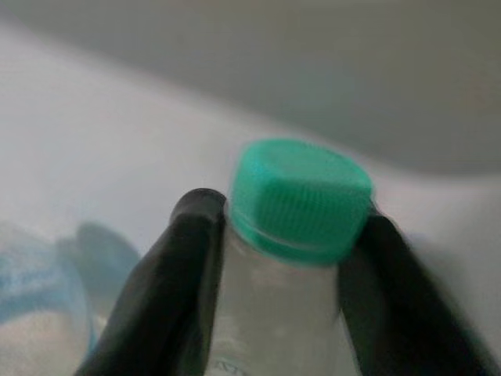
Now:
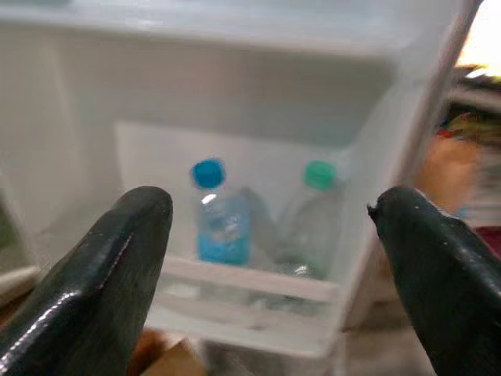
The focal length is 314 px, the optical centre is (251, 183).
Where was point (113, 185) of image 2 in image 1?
out of view
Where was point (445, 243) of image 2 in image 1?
on the gripper
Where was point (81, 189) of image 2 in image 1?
out of view
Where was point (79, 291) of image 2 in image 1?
out of view
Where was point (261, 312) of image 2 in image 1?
out of view
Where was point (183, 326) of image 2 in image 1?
out of view
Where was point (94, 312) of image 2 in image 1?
on the gripper
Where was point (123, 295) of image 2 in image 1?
on the gripper
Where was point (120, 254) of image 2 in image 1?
on the gripper
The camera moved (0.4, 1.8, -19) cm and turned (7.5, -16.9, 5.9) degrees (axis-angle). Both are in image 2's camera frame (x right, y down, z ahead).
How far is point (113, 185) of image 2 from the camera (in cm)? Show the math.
Match in image 1: out of view, so can't triangulate
Depth by eye ~ 37.6 cm
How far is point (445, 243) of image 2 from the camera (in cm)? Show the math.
Match in image 1: it moves with the camera, so can't triangulate
Depth by eye ~ 7.0 cm
